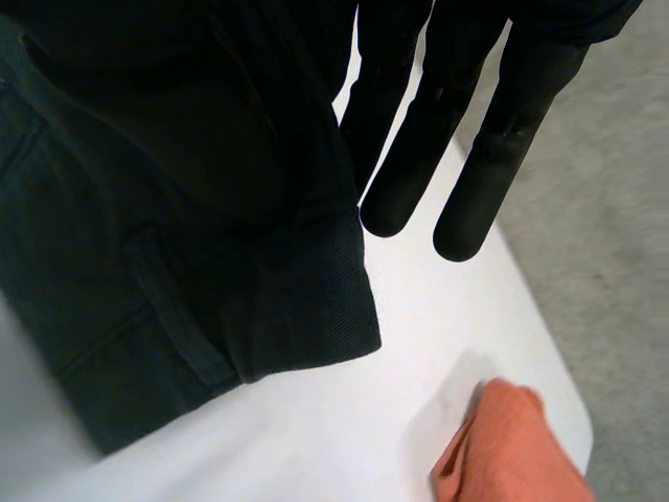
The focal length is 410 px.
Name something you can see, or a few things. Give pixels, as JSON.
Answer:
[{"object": "garment", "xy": [188, 209]}]

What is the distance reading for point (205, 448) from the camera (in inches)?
9.31

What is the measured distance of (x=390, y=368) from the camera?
374 mm

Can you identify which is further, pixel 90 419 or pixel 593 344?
pixel 593 344

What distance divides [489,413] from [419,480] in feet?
0.34

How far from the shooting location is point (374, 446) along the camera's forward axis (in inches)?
12.83

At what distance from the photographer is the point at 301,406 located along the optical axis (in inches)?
11.52

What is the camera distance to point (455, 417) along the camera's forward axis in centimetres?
41.3

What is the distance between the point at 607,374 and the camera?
2.173 ft

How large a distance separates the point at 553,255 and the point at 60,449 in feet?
2.30

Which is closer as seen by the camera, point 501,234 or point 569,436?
point 569,436

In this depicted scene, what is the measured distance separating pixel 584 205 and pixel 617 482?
0.47m

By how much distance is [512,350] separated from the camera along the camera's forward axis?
1.864 ft

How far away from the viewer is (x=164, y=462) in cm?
21.9

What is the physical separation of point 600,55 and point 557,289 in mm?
360

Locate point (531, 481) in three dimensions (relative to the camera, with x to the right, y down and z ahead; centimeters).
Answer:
(17.4, 20.3, 35.3)

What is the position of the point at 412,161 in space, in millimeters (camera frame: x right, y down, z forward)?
(24, -26, 123)
